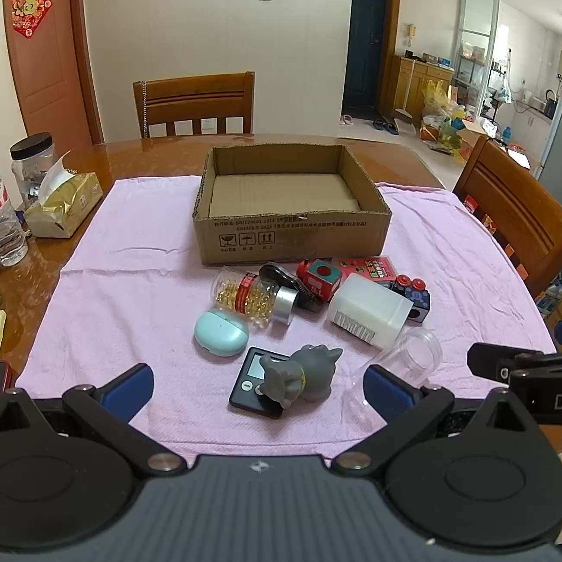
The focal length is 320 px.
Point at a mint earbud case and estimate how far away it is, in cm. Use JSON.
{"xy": [221, 333], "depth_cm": 33.2}
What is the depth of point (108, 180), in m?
0.607
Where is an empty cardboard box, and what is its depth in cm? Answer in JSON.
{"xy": [289, 240], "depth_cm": 40.4}
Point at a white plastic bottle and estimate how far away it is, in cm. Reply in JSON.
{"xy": [369, 311], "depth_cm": 33.0}
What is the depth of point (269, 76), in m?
1.839
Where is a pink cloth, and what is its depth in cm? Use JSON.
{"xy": [125, 277], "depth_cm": 41.1}
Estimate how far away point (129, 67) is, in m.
1.708
